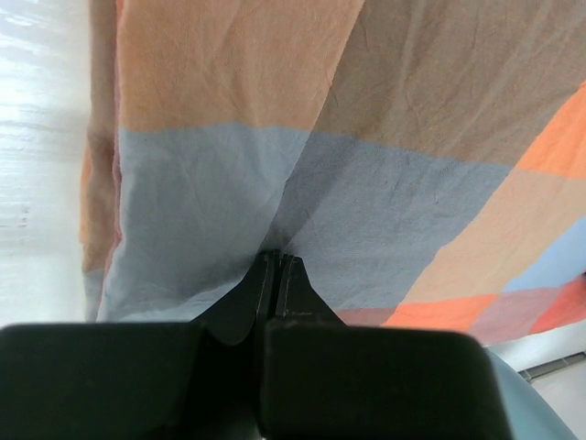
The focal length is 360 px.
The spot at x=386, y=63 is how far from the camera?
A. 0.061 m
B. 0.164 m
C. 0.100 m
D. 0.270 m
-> C
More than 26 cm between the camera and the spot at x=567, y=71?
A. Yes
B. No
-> B
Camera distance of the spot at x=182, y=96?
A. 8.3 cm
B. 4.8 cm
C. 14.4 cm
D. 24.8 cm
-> A
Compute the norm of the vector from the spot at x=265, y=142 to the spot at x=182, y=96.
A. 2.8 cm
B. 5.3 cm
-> A
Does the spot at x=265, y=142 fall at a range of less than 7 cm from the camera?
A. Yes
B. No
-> B
